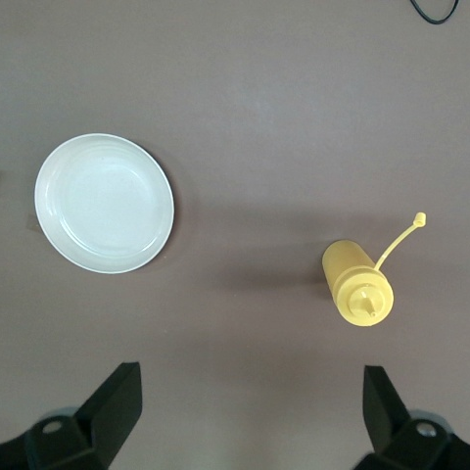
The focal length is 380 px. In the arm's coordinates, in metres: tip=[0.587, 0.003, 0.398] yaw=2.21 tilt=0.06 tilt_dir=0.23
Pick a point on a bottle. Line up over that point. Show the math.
Bottle: at (358, 284)
Spot straight below the gripper: (277, 229)
Offset right in the picture ≈ 0.090 m
Offset up in the picture ≈ -0.033 m
Picture right, in the arm's axes = (cos(yaw), sin(yaw)) = (cos(2.21), sin(2.21)) = (-0.597, 0.803)
Picture up, in the arm's axes = (-sin(yaw), cos(yaw)) = (-0.803, -0.597)
Move = offset right · picture right + offset up · picture up = 0.090 · (-0.597, 0.803) + (-0.033) · (-0.803, -0.597) = (-0.027, 0.092) m
Target = tip + move = (0.587, 0.003) + (-0.027, 0.092) = (0.560, 0.095) m
Distance to move = √((-0.027)² + 0.092²) = 0.096 m
Lined up to begin with (within 0.02 m)? 0.096 ≥ 0.02, so no
